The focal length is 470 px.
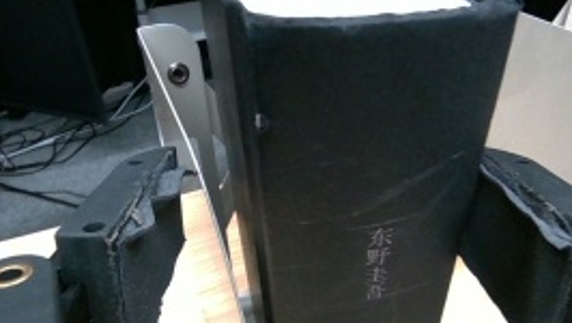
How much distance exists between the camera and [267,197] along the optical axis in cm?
7.0

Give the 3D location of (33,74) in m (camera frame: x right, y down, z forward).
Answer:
(-0.838, -0.287, 1.571)

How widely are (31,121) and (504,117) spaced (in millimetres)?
1937

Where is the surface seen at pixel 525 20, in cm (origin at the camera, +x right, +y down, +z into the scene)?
(12.2, -7.1, 23.9)

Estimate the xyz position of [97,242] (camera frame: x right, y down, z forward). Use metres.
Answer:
(-0.028, 0.012, 0.070)

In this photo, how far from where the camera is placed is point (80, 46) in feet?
4.710

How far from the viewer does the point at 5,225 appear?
133.6cm

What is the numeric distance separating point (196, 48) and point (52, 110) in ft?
5.340

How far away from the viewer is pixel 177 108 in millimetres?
210

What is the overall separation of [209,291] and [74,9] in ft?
4.381

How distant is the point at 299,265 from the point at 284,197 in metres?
0.014

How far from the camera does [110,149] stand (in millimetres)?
1665

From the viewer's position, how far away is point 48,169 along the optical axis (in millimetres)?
1576

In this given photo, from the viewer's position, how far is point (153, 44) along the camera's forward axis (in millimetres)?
198

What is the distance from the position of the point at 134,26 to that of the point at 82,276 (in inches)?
73.77

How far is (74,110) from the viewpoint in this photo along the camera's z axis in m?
1.594

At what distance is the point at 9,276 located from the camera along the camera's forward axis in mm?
68
